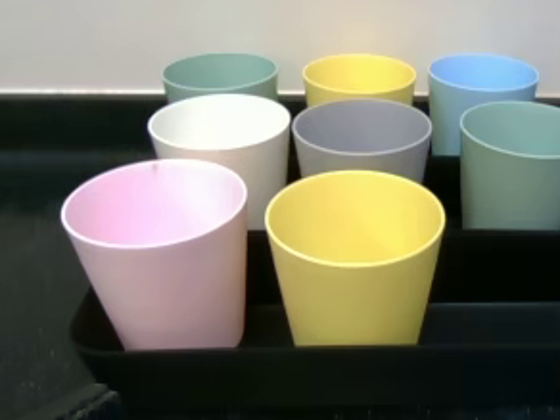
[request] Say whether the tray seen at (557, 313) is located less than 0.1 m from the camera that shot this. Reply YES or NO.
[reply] NO
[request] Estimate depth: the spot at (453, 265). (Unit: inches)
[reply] 12.6 in
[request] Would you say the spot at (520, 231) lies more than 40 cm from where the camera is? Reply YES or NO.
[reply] NO
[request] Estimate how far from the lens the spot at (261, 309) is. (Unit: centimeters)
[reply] 33.8 cm
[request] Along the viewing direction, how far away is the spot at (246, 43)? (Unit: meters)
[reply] 0.460 m
